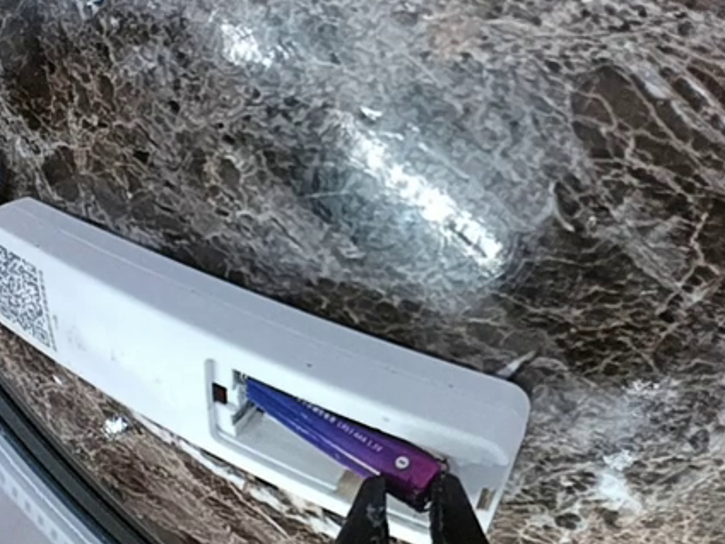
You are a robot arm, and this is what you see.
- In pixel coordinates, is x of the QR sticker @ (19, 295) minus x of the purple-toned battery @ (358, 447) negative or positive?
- Negative.
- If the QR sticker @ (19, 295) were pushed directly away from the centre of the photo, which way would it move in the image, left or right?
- Left.
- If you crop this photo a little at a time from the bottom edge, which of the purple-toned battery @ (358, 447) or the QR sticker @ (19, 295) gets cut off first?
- The purple-toned battery.
